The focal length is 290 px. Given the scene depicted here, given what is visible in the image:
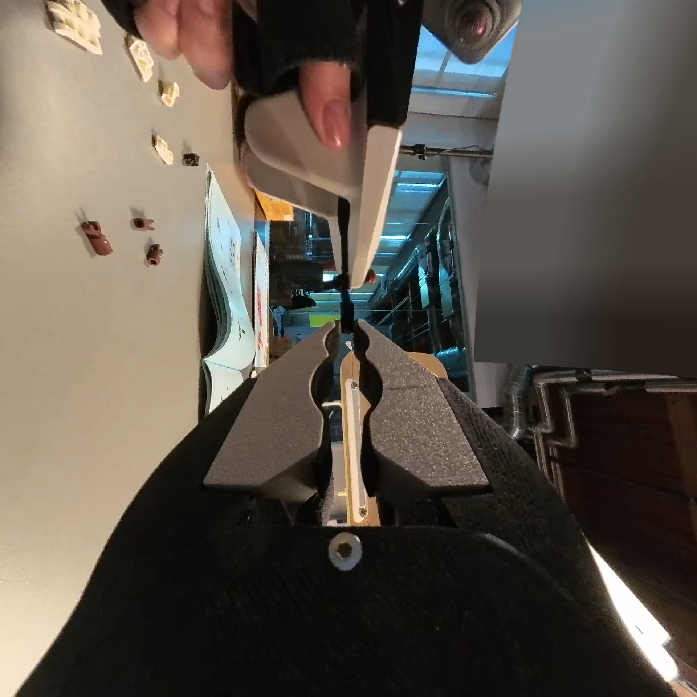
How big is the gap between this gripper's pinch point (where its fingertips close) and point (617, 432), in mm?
3159

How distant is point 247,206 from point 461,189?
3585mm

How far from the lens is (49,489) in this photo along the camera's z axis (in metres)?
0.109

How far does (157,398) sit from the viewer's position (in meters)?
0.185

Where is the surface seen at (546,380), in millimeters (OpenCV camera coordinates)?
(1731, 277, 2552)

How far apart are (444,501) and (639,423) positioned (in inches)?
121.78

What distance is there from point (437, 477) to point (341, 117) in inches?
5.03

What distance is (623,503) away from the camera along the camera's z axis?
2.285m

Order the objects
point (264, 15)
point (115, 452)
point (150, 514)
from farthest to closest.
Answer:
1. point (115, 452)
2. point (264, 15)
3. point (150, 514)

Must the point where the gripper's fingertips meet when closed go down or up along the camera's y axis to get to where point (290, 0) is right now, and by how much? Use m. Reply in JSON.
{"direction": "up", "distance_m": 0.098}

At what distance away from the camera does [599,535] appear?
244.5cm

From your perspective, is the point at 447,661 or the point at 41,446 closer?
the point at 447,661

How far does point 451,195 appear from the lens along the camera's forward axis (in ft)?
11.057

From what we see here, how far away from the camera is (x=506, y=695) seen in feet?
0.120

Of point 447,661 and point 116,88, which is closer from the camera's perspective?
point 447,661

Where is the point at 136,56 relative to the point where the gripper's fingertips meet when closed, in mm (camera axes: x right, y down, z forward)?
(-118, -150, 11)

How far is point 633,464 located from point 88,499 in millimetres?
3212

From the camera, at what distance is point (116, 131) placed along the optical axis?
151 millimetres

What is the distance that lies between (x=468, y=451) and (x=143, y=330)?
7.21 inches

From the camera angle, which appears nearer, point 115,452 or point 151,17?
point 151,17

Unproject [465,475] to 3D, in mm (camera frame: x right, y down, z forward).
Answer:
(27, 29, 66)

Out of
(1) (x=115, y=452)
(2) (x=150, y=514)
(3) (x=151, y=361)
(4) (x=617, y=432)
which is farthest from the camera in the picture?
(4) (x=617, y=432)

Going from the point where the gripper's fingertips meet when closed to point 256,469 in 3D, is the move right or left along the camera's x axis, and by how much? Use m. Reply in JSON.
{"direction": "left", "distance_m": 0.021}

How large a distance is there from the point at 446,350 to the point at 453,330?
23.48 inches

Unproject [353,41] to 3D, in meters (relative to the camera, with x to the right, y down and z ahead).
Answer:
(0.002, -0.104, 0.099)

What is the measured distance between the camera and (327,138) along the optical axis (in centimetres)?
11.4

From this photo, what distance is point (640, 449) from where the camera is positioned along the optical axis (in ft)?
7.173
